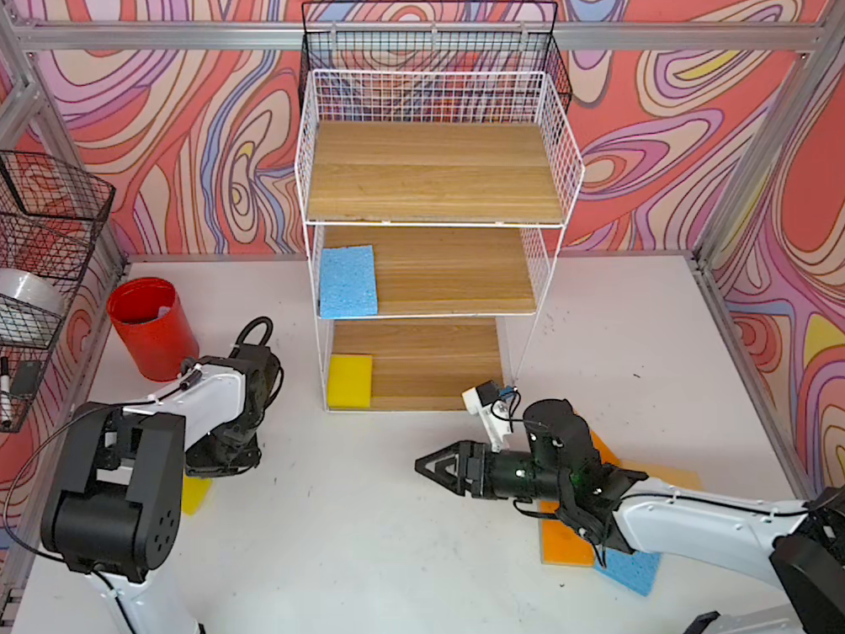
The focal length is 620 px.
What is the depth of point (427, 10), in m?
0.936
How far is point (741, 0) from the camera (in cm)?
92.6
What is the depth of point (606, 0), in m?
0.925
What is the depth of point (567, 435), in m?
0.659
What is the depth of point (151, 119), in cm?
104.6
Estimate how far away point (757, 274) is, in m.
1.124
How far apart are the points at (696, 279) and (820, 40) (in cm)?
45.3
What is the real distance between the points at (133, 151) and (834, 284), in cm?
115.6
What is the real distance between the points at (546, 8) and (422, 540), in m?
0.805
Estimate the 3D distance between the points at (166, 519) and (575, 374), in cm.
75.2
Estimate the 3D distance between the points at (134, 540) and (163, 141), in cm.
78.7
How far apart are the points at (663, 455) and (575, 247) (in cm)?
47.4
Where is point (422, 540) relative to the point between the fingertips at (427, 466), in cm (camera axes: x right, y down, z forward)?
-0.3, 11.8, 5.1
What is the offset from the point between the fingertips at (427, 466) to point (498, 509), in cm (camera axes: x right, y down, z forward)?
11.1, 8.4, 8.0
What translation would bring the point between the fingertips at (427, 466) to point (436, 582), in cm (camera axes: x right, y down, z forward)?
1.4, 16.4, 1.8
